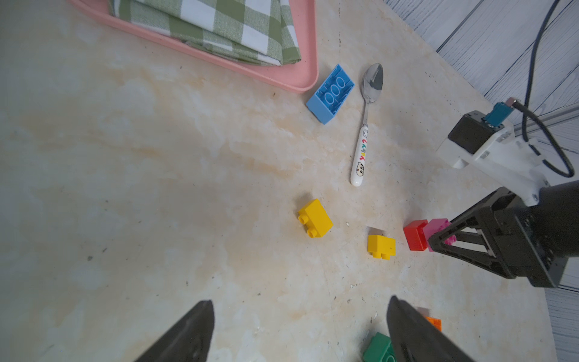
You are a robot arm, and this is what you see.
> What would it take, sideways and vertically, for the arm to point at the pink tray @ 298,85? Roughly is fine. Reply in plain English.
0 cm right and 9 cm up in the gripper frame.
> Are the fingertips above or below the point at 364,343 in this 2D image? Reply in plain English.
In the 2D image, the fingertips are above the point at 364,343.
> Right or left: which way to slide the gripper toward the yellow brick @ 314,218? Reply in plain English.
Right, that's it.
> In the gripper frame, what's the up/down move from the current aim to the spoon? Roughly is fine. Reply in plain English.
Target offset 2 cm up.
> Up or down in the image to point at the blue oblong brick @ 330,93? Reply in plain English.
Up, toward the blue oblong brick @ 330,93.
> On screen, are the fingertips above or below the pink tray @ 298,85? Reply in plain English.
The fingertips appear below the pink tray @ 298,85 in the camera image.
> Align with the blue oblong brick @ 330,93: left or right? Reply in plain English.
Right, judging by the image.
